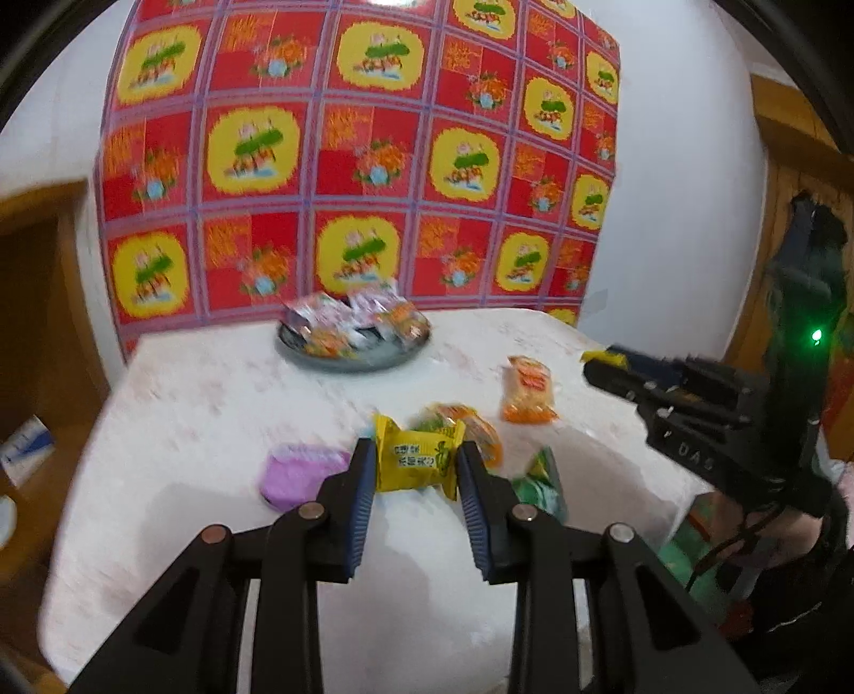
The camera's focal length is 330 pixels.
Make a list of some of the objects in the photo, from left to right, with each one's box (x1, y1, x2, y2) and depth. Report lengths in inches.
- purple snack packet: [260, 444, 350, 513]; 7.1 in
- dark round plate: [277, 322, 430, 373]; 13.5 in
- orange snack packet: [502, 356, 558, 424]; 11.1 in
- green snack packet: [511, 447, 566, 523]; 6.4 in

